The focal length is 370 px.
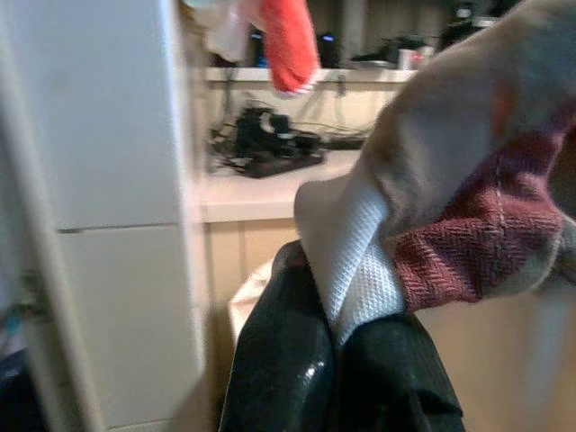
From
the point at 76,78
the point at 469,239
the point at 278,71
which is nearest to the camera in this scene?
the point at 469,239

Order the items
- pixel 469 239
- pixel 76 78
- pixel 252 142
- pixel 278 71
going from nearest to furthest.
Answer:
pixel 469 239, pixel 76 78, pixel 278 71, pixel 252 142

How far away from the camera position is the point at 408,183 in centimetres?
6.6

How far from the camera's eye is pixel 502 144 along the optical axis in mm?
67

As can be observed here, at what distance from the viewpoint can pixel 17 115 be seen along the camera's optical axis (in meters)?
0.297

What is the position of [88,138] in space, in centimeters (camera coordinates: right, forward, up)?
(-18.2, 32.2, 7.5)

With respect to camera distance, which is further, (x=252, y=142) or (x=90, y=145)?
(x=252, y=142)

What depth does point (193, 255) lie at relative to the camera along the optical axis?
0.403 m

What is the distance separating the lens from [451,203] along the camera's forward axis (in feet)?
0.221

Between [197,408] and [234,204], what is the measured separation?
31.1 cm

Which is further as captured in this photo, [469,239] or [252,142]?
[252,142]

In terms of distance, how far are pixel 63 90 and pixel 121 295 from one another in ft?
0.682

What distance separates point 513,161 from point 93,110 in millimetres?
340

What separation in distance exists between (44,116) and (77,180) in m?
0.060

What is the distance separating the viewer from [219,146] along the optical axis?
2.821 feet

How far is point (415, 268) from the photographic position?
63 mm

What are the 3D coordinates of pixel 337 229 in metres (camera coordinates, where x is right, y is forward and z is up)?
(0.008, 0.065, -0.001)

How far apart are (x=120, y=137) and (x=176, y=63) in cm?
8.6

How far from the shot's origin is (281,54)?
39.4 centimetres

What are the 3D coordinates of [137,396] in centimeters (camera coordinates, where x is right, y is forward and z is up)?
(-18.7, 43.6, -21.1)

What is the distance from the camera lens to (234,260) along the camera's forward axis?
2.182 feet

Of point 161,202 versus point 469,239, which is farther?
point 161,202

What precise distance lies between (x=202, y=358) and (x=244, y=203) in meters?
0.268
